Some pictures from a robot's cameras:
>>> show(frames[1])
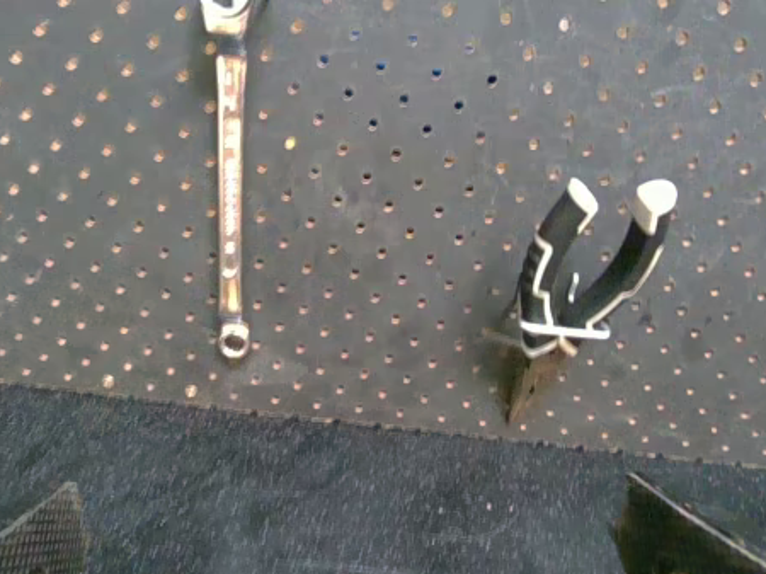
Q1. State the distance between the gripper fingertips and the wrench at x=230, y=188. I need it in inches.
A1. roughly 8.3 inches

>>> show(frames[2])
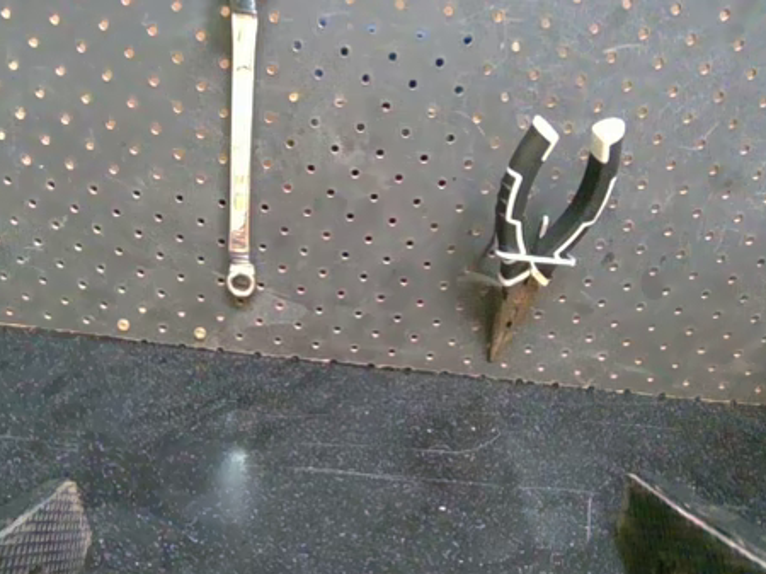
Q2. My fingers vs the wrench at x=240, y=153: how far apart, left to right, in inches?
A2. left: 2.8 inches

